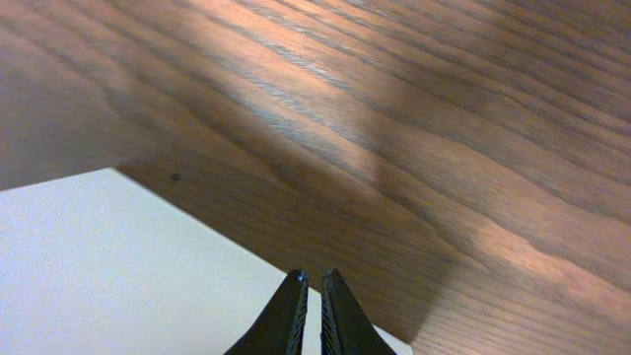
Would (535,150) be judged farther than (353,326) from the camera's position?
Yes

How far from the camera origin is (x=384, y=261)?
0.535 feet

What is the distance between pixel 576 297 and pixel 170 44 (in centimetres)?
23.4

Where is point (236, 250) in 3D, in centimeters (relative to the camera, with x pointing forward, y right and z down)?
(16.7, -4.0, 3.9)

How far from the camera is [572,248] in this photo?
0.153m

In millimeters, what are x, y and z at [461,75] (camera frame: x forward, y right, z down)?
(144, 67, -45)

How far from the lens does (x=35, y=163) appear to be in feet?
0.560

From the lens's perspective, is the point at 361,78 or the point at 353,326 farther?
the point at 361,78

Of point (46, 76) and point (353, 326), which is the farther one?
point (46, 76)

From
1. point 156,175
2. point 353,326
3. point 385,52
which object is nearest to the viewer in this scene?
point 353,326

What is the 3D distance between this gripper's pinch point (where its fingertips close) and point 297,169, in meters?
0.074

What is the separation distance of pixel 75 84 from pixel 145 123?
4.1 cm

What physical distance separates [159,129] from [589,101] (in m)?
0.202

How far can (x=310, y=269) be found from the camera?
6.58 inches

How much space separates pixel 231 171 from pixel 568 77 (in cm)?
16.1

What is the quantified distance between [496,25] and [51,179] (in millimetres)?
234

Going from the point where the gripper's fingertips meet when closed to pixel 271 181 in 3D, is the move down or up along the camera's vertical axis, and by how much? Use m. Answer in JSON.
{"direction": "up", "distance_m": 0.032}

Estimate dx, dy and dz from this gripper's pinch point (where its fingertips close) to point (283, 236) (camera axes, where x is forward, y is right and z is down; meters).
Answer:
(0.070, -0.015, -0.004)

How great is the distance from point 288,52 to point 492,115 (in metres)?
0.098

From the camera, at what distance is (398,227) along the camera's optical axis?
0.522 feet

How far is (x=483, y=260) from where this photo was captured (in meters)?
0.158

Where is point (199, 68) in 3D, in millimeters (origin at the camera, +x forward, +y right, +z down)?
(153, -54, -52)

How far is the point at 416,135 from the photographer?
0.150 metres

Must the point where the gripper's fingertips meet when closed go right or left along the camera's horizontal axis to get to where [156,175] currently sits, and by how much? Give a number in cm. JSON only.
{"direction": "left", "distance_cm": 8.1}

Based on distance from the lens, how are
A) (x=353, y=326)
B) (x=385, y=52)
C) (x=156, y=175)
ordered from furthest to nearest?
(x=156, y=175) → (x=385, y=52) → (x=353, y=326)

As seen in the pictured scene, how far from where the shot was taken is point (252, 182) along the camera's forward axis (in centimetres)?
16.1

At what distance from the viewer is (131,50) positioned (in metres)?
0.155
